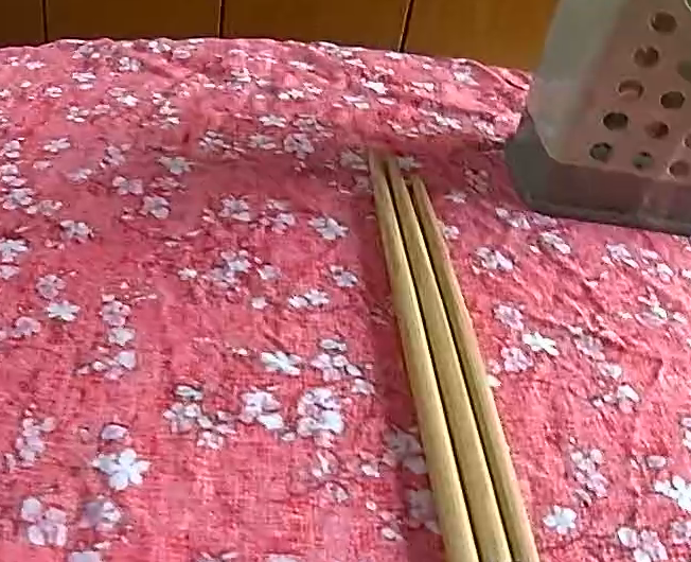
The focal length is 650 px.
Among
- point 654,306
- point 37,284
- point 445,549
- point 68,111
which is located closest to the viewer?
point 445,549

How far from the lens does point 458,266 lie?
21.3 centimetres

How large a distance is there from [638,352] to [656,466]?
0.04 metres

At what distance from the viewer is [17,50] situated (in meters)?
0.32

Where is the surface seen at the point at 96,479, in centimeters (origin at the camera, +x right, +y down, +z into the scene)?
(-6.0, 4.4, 14.2)

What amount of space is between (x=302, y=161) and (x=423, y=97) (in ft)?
0.28

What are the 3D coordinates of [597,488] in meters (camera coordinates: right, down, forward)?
(0.065, 0.052, 0.153)

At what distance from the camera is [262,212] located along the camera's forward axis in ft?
0.73

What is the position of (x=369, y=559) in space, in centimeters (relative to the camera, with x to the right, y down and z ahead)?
(0.4, 6.1, 13.4)

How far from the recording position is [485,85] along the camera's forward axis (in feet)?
1.07

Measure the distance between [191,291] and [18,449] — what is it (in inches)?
2.72

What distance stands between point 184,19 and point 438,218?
1.21 metres

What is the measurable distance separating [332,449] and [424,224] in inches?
3.69

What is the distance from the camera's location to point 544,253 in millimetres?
226

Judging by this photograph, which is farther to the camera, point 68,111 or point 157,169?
point 68,111

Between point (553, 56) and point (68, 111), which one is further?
point (68, 111)

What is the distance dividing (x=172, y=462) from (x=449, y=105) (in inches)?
8.33

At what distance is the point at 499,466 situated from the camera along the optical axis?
149 mm

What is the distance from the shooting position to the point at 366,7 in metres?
1.26

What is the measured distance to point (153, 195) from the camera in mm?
226

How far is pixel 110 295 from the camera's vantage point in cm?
18.8

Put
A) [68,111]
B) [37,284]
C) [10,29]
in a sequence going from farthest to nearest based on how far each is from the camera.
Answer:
[10,29]
[68,111]
[37,284]
